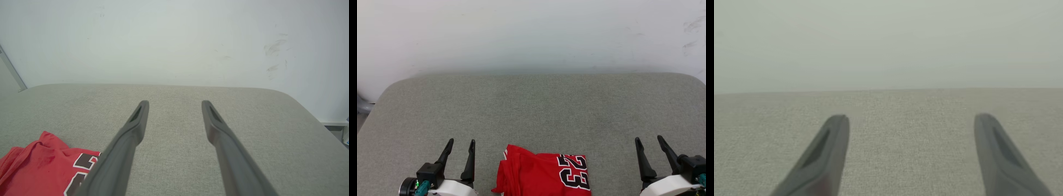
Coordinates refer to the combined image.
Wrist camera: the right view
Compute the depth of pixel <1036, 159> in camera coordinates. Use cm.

32.3 cm

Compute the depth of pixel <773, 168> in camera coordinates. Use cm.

33.1 cm

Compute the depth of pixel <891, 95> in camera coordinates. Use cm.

48.2 cm

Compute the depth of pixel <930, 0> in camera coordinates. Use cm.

59.8 cm

